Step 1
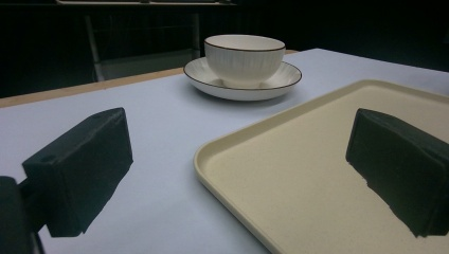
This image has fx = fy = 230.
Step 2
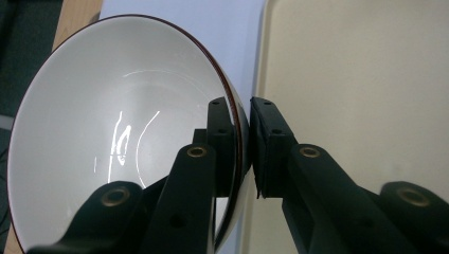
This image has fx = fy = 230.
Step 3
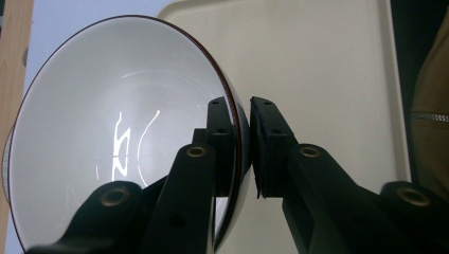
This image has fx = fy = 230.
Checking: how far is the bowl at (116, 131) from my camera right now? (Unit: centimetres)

16.6 centimetres

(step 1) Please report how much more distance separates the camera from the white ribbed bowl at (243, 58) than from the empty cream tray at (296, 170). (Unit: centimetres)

9.1 centimetres

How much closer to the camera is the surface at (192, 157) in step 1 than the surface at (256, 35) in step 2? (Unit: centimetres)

4.9 centimetres

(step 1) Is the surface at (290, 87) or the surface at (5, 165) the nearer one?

the surface at (5, 165)

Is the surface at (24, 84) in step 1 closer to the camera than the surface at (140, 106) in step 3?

no

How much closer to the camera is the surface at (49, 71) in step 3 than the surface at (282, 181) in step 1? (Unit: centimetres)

4.6 centimetres

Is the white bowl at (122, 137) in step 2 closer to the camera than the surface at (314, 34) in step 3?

yes

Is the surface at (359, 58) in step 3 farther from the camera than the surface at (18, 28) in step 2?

no

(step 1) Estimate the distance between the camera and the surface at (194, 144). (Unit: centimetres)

22.9 centimetres

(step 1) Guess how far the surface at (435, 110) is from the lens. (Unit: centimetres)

31.8 centimetres

